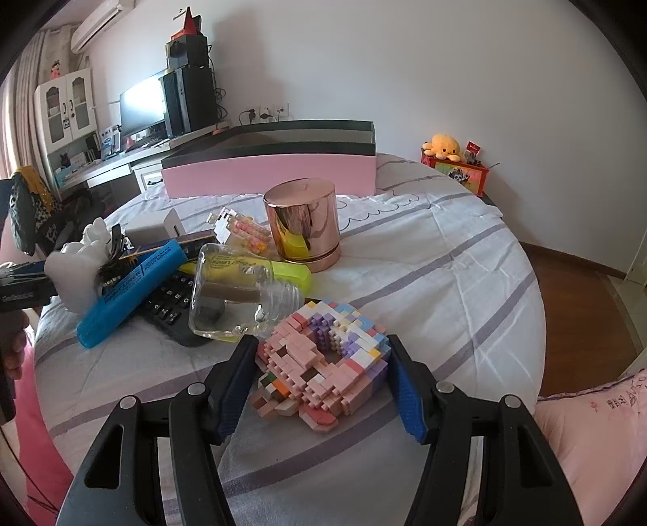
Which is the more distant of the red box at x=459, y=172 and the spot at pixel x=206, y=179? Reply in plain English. The red box at x=459, y=172, it's more distant.
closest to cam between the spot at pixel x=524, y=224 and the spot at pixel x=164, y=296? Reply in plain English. The spot at pixel x=164, y=296 is closer to the camera.
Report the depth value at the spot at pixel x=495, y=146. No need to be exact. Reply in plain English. Looks like 0.97 m.
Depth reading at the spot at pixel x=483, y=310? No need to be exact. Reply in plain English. 0.12 m or so.
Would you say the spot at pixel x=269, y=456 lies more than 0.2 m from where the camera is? No.
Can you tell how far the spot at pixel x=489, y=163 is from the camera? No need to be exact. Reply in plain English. I'd say 1.05 m.
